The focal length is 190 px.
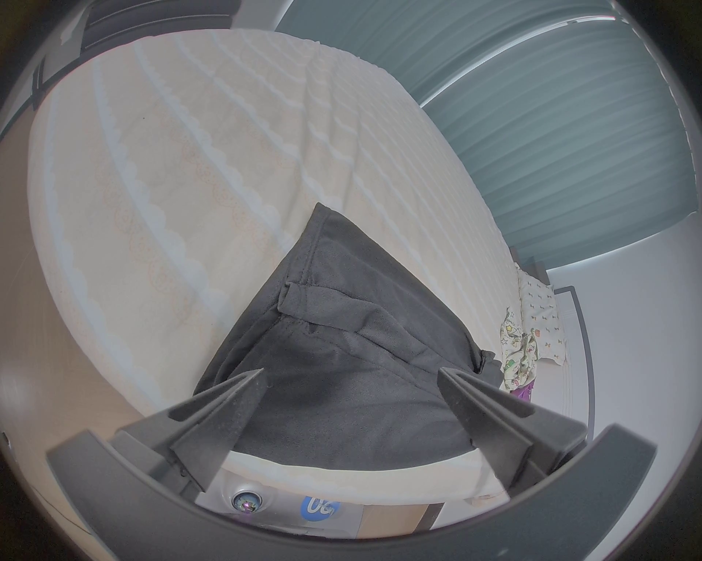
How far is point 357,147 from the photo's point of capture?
10.65 inches

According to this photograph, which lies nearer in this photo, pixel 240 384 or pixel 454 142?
pixel 240 384

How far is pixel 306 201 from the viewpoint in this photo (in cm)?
18.8

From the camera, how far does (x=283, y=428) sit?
0.354 ft

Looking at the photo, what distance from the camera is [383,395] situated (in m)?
0.17

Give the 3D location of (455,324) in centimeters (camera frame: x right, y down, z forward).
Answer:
(18.2, 7.7, 29.8)

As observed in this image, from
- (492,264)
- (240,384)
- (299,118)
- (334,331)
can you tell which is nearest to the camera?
(240,384)

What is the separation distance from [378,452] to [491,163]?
173.1cm

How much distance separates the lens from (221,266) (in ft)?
0.41

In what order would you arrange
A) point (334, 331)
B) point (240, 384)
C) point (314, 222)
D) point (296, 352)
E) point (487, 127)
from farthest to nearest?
1. point (487, 127)
2. point (314, 222)
3. point (334, 331)
4. point (296, 352)
5. point (240, 384)

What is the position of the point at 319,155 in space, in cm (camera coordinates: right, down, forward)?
(-4.0, -16.2, 21.7)

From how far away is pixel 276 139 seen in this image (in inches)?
7.14

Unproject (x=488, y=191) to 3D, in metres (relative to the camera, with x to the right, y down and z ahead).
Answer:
(1.105, -0.711, 1.218)

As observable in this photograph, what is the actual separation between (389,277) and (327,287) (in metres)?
0.09

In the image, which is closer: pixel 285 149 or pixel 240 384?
pixel 240 384

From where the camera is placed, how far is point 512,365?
47.8cm

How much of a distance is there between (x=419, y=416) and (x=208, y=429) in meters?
0.22

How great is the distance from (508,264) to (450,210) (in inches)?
34.11

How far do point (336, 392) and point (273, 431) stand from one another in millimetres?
57

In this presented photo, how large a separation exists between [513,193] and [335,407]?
5.937ft

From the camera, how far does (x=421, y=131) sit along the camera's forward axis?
0.58 m

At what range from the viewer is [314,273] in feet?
0.53

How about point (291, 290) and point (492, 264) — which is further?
point (492, 264)
